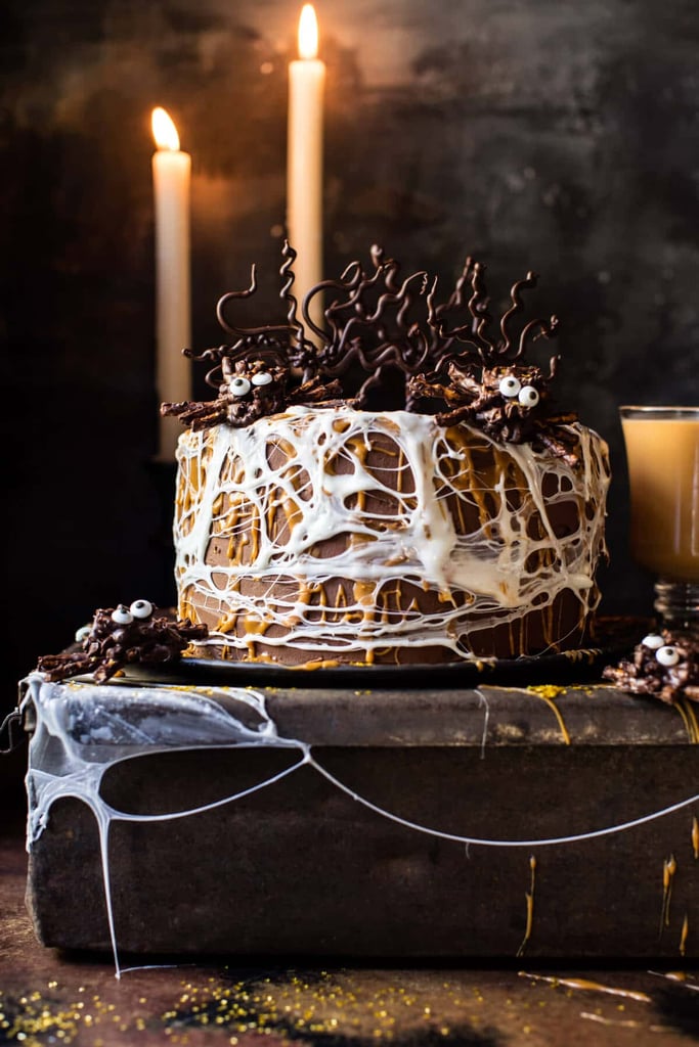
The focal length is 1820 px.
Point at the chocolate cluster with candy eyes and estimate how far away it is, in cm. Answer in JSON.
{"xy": [123, 642], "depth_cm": 86.4}
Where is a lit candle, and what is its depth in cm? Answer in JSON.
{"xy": [171, 274], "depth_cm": 106.2}
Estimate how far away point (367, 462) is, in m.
0.86
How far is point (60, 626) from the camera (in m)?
1.16
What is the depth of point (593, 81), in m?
1.12
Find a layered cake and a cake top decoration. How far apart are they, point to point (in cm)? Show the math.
Layered cake: pixel (386, 483), depth ≈ 85.6 cm
Cake top decoration: pixel (382, 352), depth ≈ 92.8 cm
Gap across the image ≈ 6.8 cm
Depth gap = 92.8 - 85.6 = 7.2 cm
Total distance = √(gap across the image² + depth gap²) = √(6.8² + 7.2²) = 9.9 cm
